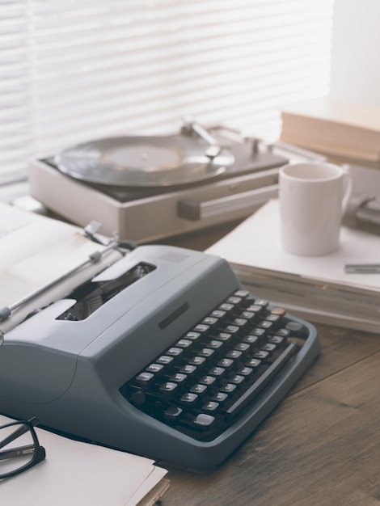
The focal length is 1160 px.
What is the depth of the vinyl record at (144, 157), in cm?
174.7
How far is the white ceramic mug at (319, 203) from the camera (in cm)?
153.8
